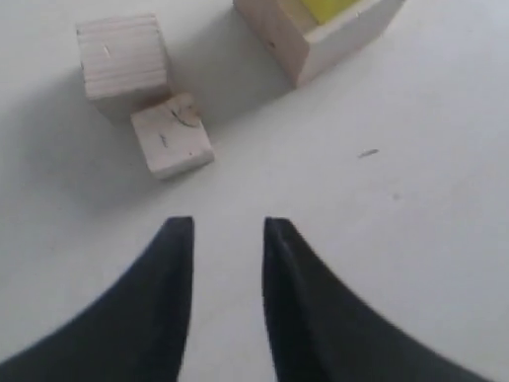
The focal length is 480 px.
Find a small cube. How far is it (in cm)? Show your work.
Pixel: (169, 128)
Edges: (142, 148), (202, 125)
Span in the image = √((202 - 142)² + (148 - 125)²) = 64 px
Physical span ≈ 3.9 cm
Depth = focal length · physical span / span in the image = 480 · 3.9 / 64 = 29.2 cm
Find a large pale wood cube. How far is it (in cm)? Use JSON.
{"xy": [305, 46], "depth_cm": 27.3}
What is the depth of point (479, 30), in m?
0.346
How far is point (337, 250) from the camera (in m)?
0.315
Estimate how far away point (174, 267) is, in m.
0.102
